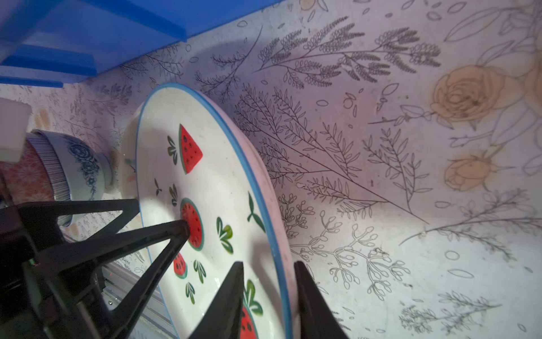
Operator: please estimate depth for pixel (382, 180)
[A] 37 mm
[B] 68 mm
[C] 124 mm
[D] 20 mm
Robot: C
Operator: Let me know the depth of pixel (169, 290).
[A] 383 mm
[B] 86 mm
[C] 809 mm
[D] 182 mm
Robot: D
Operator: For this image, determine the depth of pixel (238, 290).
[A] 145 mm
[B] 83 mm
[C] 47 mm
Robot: B
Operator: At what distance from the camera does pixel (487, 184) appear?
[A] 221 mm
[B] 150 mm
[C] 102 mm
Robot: C
